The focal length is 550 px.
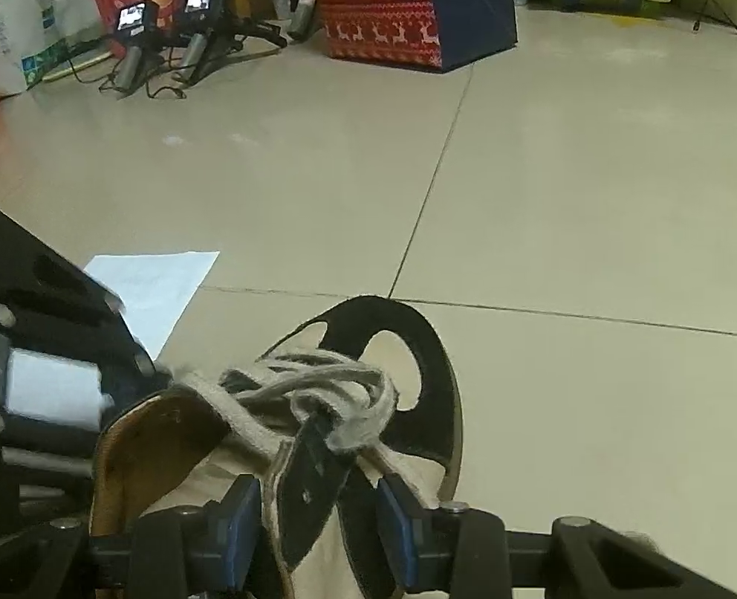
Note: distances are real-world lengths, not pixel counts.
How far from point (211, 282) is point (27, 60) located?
1476mm

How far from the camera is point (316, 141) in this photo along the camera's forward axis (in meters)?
0.542

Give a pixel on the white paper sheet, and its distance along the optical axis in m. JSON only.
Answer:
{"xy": [160, 287], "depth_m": 0.383}

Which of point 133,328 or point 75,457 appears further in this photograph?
point 133,328

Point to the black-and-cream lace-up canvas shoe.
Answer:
(324, 444)

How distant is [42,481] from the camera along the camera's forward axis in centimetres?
14.4

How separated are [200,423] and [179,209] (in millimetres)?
357

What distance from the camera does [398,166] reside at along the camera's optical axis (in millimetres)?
470

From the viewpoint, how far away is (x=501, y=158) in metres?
0.458

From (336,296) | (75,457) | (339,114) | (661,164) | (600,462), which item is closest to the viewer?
(75,457)

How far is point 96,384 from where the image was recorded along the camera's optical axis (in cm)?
17.5

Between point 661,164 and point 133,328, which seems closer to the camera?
point 133,328

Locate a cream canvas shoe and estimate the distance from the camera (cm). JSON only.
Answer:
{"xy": [361, 466], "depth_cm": 15.9}

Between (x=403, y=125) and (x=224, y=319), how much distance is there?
0.305 m

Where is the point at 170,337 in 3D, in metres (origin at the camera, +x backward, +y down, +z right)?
(-0.337, 0.023, -0.126)

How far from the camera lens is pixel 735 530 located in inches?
7.39

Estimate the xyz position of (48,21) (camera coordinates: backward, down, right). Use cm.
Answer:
(-131.7, -87.9, -93.5)

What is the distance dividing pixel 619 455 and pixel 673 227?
0.681 ft

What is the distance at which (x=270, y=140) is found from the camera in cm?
56.6

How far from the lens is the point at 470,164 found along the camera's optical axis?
17.98 inches
